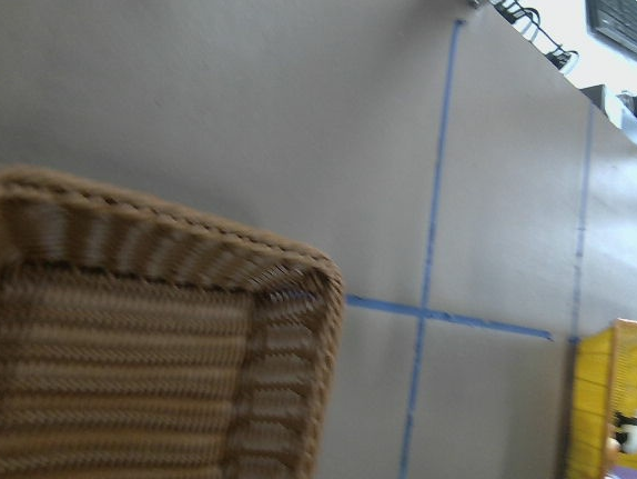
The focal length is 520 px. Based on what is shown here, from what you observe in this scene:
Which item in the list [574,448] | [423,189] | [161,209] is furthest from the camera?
[574,448]

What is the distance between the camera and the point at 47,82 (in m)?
0.309

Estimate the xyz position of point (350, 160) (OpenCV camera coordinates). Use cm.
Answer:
(3.0, -7.4, 48.0)

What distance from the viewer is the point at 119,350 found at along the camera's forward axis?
323 millimetres

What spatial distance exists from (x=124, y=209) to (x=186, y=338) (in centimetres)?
11.7

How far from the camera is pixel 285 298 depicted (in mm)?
386

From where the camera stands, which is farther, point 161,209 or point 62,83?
point 62,83

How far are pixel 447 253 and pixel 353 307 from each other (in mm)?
160

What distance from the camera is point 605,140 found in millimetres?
912

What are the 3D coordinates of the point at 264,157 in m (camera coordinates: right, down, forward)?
(-0.043, -0.066, 0.414)

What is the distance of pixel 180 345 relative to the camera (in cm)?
35.0

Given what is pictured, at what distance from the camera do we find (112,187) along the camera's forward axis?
0.269 meters

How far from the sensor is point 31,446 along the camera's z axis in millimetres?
290

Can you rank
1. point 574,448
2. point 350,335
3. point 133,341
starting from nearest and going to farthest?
point 133,341
point 350,335
point 574,448

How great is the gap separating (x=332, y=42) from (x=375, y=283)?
0.228 m

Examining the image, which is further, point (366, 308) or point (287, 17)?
point (366, 308)

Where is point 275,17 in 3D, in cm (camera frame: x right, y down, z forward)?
(-3.5, -18.4, 42.5)

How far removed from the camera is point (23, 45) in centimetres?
30.1

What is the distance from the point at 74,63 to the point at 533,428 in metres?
0.699

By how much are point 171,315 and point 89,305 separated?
5.3 cm

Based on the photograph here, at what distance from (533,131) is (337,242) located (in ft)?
1.366

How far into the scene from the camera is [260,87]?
41.3 cm

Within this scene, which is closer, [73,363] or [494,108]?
[73,363]
